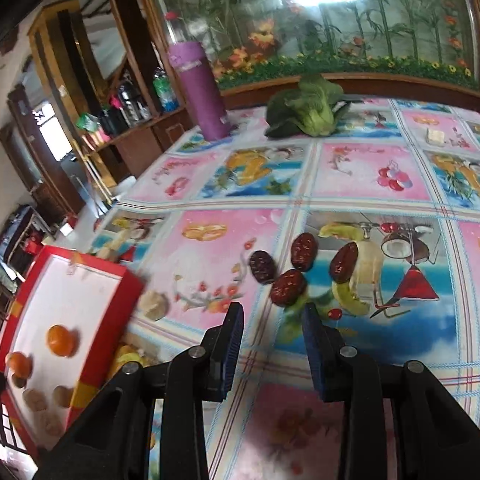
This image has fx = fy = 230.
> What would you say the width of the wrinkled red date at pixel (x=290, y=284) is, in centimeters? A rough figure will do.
2
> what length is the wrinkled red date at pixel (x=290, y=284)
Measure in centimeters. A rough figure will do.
3
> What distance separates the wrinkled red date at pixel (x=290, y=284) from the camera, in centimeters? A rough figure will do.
15
